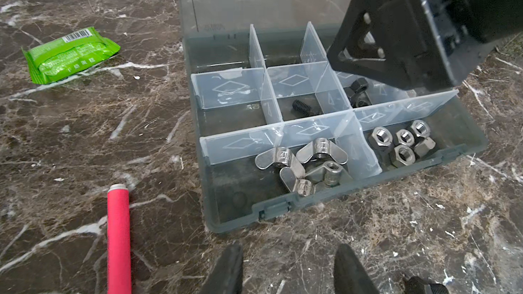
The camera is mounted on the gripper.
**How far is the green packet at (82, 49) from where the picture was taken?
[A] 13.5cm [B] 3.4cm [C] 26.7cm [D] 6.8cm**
C

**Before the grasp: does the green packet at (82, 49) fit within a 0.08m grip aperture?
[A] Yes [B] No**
A

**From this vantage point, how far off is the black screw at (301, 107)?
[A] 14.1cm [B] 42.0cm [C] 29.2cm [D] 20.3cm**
C

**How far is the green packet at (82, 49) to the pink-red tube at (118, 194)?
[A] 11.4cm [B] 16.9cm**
B

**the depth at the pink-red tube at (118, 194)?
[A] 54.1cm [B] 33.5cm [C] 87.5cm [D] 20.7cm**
D

